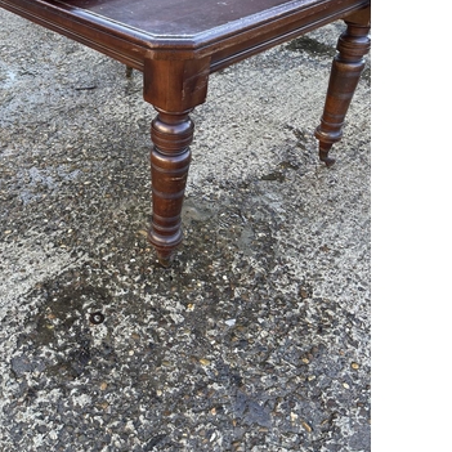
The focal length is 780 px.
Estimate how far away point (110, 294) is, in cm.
278.7
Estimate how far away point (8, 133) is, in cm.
362.8
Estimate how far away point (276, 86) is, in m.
4.102
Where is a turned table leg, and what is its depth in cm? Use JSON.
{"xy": [343, 81], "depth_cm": 315.5}
